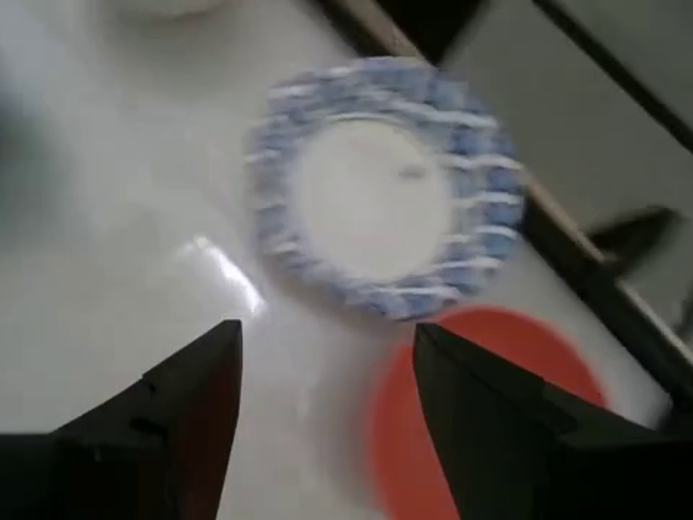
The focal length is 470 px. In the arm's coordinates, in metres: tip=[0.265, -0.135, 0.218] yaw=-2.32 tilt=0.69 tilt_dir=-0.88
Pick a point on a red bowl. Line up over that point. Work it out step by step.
Red bowl: at (520, 344)
Going straight down, the gripper lands at: (262, 394)
Error right in the picture ~ 0.162 m
Error up in the picture ~ 0.029 m
Picture right, in the arm's axes = (cos(yaw), sin(yaw)) = (cos(-2.32), sin(-2.32)) = (-0.681, -0.732)
Picture up, in the arm's axes = (-sin(yaw), cos(yaw)) = (0.732, -0.681)
Move = error right * picture right + error up * picture up = 0.162 * (-0.681, -0.732) + 0.029 * (0.732, -0.681) = (-0.089, -0.138) m
Target = tip + move = (0.265, -0.135) + (-0.089, -0.138) = (0.176, -0.273) m
Length of the move = sqrt((-0.089)**2 + (-0.138)**2) = 0.164 m
Lined up already (within 0.02 m)? 0.164 >= 0.02, so no
